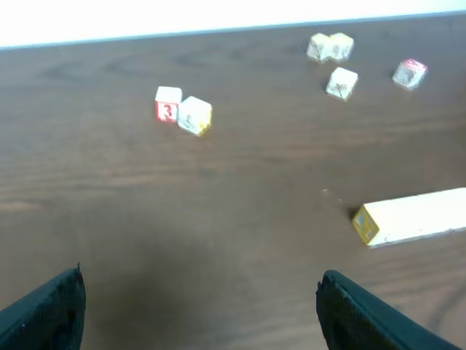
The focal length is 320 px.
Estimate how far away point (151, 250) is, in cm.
29.0
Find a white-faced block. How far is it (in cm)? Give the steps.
Location: (343, 80)
Opposite edges: (336, 97), (347, 70)
Span in the image = sqrt((347 - 336)^2 + (97 - 70)^2) = 29 px
True span ≈ 4.0 cm
Distance from the camera = focal length * true span / span in the image = 320 * 4.0 / 29 = 44.1 cm
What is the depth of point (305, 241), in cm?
30.5
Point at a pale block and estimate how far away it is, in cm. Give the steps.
Location: (400, 220)
Opposite edges: (417, 196), (424, 237)
Span in the image = sqrt((424 - 417)^2 + (237 - 196)^2) = 42 px
True span ≈ 3.9 cm
Distance from the camera = focal length * true span / span in the image = 320 * 3.9 / 42 = 29.7 cm
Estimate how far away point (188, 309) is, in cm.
25.7
